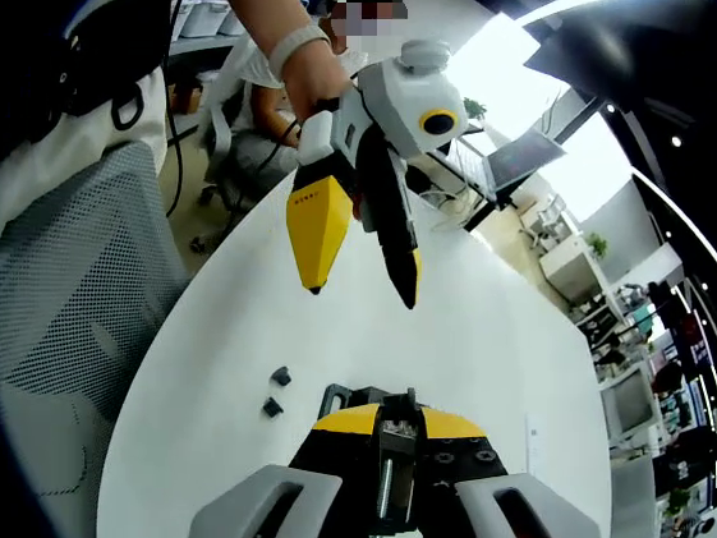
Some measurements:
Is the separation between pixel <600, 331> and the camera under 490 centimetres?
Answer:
yes
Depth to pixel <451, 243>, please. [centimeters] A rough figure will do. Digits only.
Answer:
60
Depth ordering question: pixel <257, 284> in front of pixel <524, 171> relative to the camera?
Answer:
yes
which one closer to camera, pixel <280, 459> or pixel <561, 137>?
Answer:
pixel <280, 459>
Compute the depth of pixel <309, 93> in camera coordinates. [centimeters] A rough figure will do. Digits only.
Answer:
19
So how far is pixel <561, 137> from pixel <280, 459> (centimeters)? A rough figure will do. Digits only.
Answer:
98
